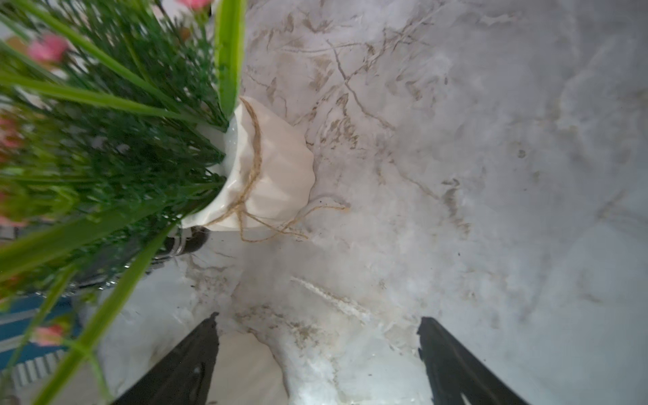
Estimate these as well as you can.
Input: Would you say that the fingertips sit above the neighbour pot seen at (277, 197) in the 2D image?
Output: No.
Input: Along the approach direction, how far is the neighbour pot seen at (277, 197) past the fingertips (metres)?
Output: 0.074 metres forward.
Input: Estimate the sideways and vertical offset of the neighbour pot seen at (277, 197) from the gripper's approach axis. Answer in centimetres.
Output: Move the gripper 2.9 centimetres to the left and 2.2 centimetres up.
